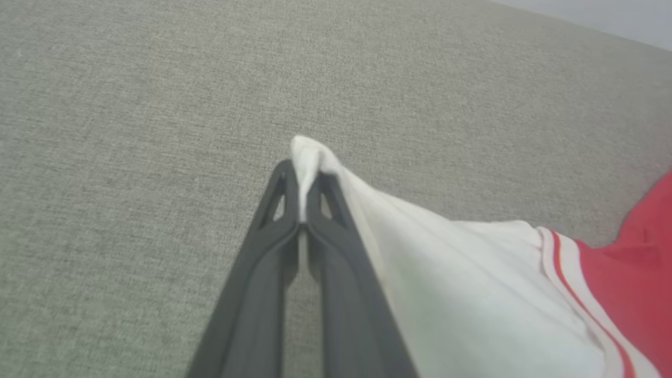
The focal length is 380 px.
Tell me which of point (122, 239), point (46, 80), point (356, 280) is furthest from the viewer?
point (46, 80)

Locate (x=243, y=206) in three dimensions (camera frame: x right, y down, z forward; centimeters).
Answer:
(-4.1, 0.8, 17.1)

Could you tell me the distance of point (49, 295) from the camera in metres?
0.14

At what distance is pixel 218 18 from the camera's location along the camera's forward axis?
24.9cm

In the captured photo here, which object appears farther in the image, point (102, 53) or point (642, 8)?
point (642, 8)

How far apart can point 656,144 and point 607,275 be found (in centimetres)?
14.6

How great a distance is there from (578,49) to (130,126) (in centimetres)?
38.5

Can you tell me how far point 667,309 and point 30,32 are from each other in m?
0.37

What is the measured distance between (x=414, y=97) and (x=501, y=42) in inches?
5.41

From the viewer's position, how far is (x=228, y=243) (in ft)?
0.53

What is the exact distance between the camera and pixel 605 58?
1.142 ft

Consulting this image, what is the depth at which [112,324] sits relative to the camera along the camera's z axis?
0.454 feet

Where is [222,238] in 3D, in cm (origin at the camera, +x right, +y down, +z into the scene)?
(-4.8, 2.1, 16.2)

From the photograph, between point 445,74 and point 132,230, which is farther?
point 445,74

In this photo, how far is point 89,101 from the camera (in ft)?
0.60

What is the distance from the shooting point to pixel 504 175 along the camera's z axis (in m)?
0.22

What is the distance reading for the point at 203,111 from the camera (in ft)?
0.64

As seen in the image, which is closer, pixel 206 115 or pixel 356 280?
pixel 356 280

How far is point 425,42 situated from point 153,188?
0.738 feet

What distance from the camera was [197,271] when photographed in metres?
0.15

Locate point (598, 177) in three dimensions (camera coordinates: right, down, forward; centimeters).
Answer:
(15.9, -0.7, 23.4)

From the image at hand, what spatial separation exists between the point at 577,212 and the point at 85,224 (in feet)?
0.80

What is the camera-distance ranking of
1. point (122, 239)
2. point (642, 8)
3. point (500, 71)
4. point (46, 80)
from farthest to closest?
point (642, 8) → point (500, 71) → point (46, 80) → point (122, 239)
